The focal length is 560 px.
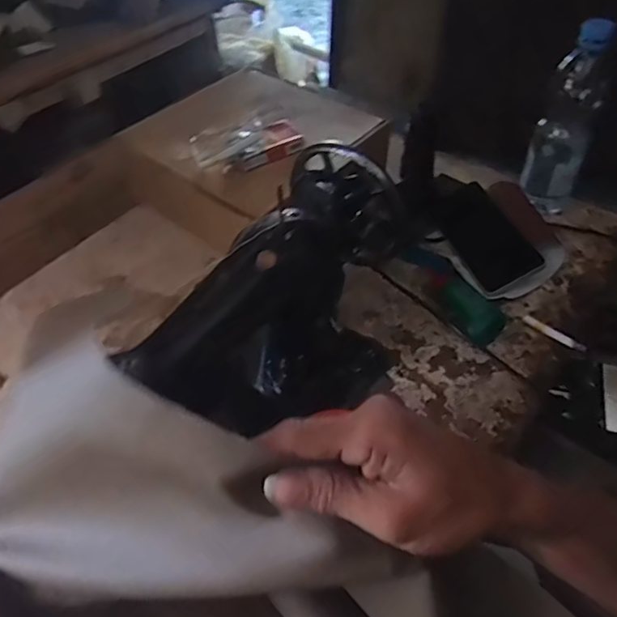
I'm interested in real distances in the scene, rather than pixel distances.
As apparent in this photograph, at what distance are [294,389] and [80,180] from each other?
19.78 inches

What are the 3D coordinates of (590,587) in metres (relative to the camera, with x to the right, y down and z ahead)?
(0.171, 0.169, 0.337)

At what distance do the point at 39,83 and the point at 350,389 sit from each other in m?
0.59

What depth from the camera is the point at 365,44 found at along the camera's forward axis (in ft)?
3.15

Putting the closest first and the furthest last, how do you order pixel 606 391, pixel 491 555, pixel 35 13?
pixel 491 555 → pixel 606 391 → pixel 35 13

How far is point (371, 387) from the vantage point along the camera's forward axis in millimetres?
591

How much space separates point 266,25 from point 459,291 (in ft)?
3.33

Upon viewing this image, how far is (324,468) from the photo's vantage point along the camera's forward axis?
11.26 inches

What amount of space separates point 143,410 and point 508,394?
402mm

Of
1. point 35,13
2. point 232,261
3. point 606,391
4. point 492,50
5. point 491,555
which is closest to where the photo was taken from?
point 491,555

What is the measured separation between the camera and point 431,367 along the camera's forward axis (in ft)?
1.95

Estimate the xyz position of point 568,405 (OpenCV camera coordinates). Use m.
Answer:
(0.300, 0.111, 0.639)

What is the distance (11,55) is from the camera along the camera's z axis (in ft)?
2.42

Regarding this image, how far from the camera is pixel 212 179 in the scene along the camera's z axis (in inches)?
25.83

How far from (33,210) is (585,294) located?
2.583ft

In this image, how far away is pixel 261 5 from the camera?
1.38m

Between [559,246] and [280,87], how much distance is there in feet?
1.47

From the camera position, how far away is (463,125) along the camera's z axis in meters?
0.82

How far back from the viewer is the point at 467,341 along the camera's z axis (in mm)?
608

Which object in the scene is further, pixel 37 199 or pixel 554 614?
pixel 37 199

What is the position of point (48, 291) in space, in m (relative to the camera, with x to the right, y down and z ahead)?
(-0.312, -0.021, 0.674)

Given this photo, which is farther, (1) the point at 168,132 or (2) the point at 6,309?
(1) the point at 168,132

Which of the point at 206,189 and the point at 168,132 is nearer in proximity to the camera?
the point at 206,189
